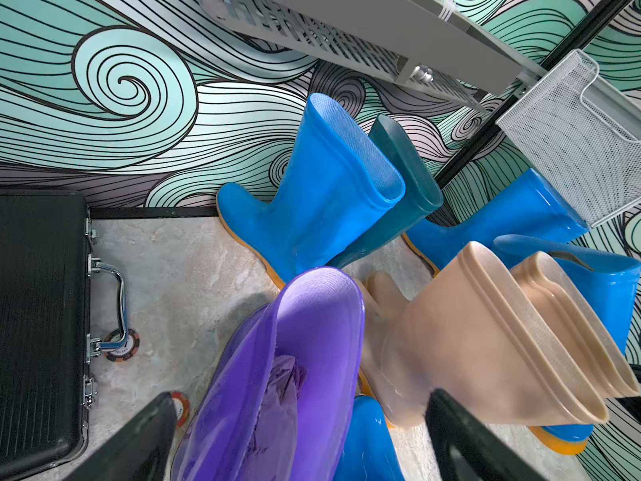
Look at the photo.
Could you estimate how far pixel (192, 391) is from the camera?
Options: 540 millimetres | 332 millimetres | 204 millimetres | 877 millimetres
332 millimetres
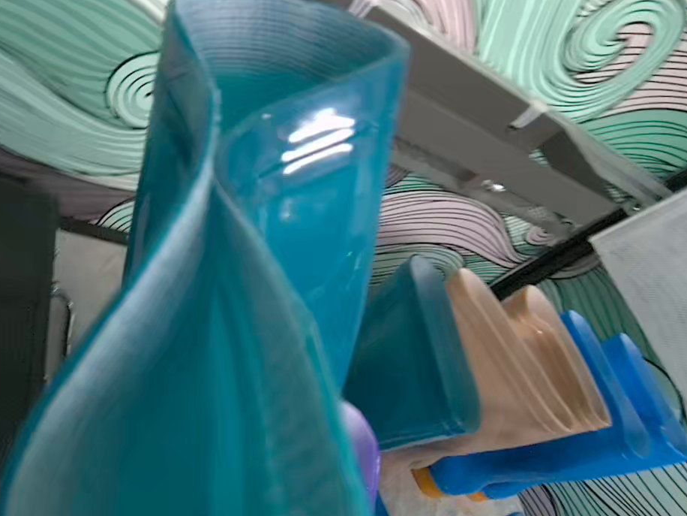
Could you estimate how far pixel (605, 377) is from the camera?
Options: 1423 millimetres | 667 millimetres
667 millimetres
